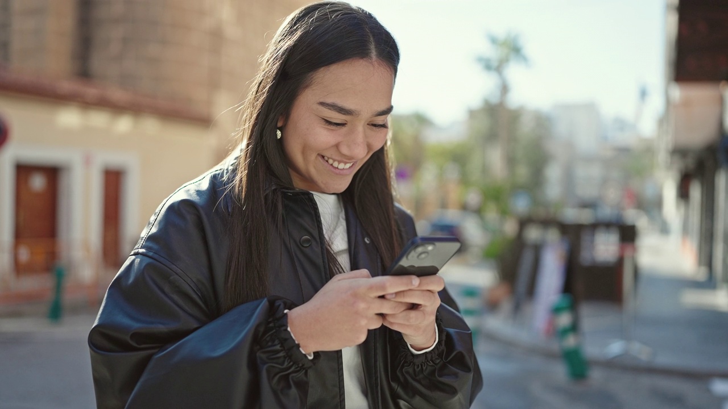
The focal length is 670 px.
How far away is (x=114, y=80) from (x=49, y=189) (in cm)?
613

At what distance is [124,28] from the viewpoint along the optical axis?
719 inches

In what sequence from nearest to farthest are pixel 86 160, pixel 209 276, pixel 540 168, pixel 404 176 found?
pixel 209 276
pixel 86 160
pixel 404 176
pixel 540 168

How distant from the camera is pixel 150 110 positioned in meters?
15.0

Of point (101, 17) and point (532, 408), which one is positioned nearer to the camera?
point (532, 408)

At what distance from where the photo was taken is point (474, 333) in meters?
6.96

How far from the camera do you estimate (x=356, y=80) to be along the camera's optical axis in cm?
163

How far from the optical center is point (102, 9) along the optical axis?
18.5 meters

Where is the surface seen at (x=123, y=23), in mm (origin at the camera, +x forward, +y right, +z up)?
(18250, -6574, 4972)

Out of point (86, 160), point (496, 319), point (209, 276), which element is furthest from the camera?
point (86, 160)

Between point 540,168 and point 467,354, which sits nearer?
point 467,354

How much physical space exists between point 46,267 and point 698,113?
15042 mm

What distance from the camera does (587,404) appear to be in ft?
21.9

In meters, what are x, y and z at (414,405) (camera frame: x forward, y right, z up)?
(1.71, 0.13, -0.52)

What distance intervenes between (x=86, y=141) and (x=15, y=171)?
1.56 m

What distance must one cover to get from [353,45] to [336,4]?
19 cm

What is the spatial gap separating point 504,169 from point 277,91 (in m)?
32.8

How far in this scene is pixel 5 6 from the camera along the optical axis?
18969 millimetres

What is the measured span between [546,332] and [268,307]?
9197mm

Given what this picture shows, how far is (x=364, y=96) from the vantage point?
1.64 metres

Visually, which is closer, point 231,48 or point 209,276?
point 209,276

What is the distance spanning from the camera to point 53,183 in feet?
44.2

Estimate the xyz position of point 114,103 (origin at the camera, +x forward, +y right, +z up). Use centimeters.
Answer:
(1410, -527, 215)
